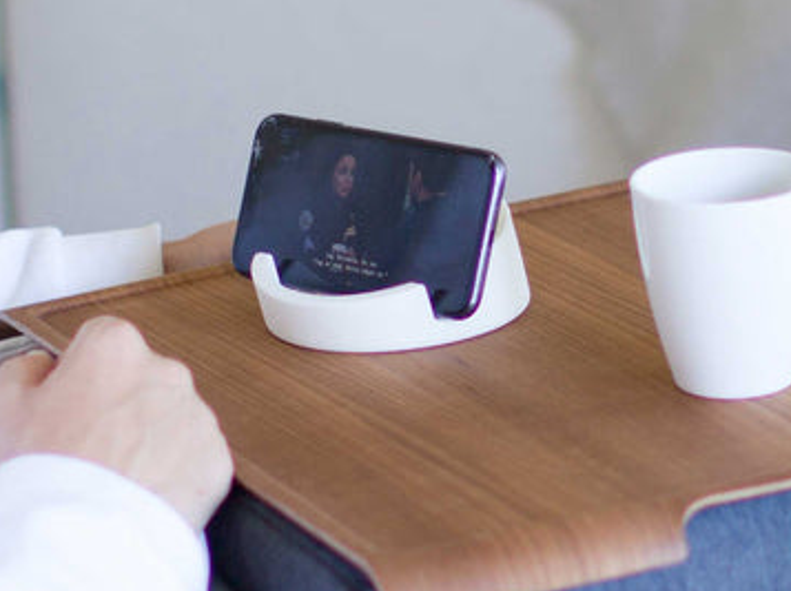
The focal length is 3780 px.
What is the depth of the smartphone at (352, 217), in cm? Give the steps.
Edge pixels: (242, 191), (494, 237)
Actual span across the line of sight ≈ 11.7 cm
Span in the image = √((494 - 242)² + (237 - 191)²) = 256 px
Depth = focal length × actual span / span in the image = 3780 × 11.7 / 256 = 172.8 cm
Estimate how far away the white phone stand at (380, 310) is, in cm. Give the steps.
Edge pixels: (261, 317), (525, 264)
Actual span across the line of sight ≈ 12.1 cm
Span in the image = √((525 - 261)² + (317 - 264)²) = 269 px
Depth = focal length × actual span / span in the image = 3780 × 12.1 / 269 = 170.0 cm
